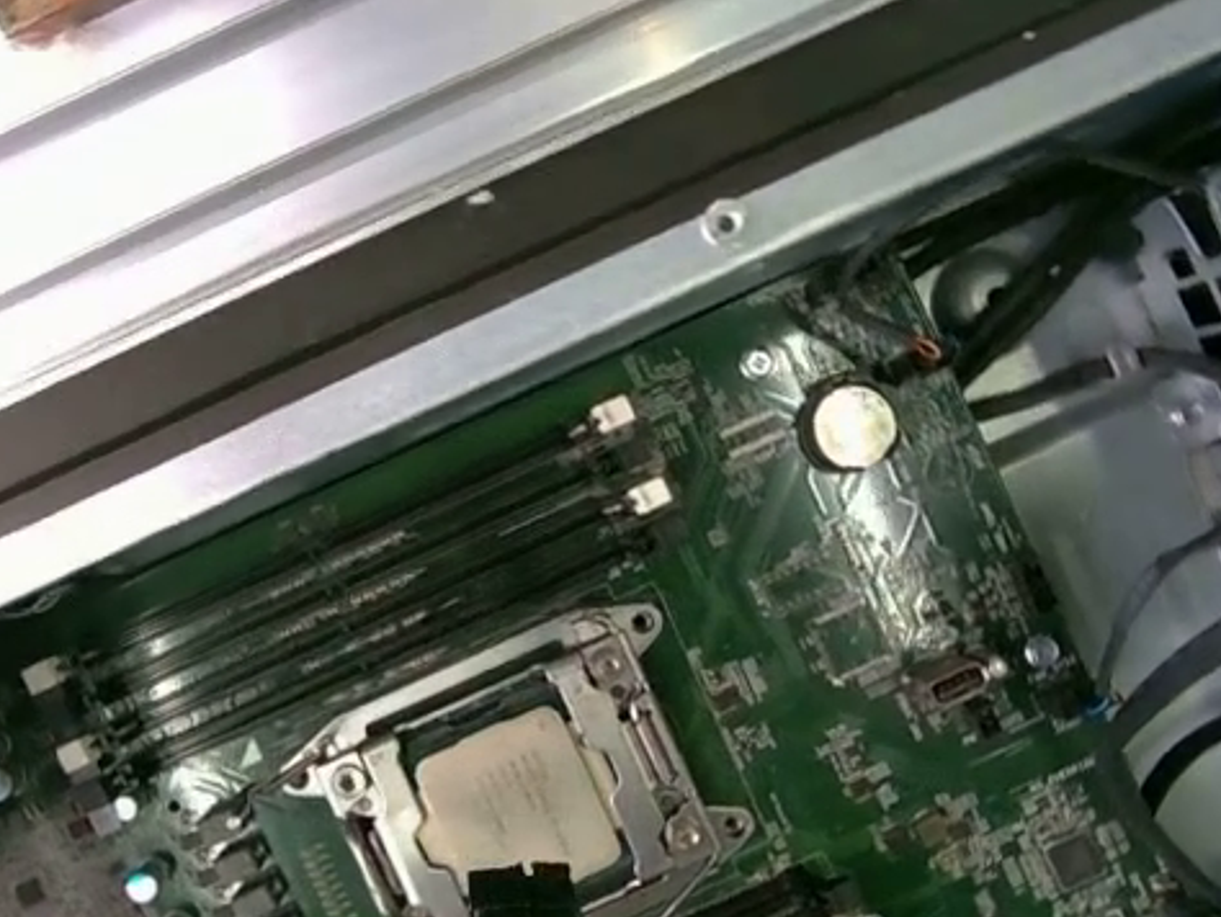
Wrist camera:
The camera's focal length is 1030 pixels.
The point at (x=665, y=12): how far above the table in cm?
0.0 cm
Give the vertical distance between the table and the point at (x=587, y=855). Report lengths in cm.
3.9 cm
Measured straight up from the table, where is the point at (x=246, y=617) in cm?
2.9 cm
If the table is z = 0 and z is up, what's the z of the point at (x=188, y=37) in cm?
0.0 cm
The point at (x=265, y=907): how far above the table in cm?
3.6 cm
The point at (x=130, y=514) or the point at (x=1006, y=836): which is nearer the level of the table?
the point at (x=1006, y=836)
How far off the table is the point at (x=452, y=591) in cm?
3.0 cm
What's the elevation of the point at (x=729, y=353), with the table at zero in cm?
2.7 cm
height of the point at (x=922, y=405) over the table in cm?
2.8 cm
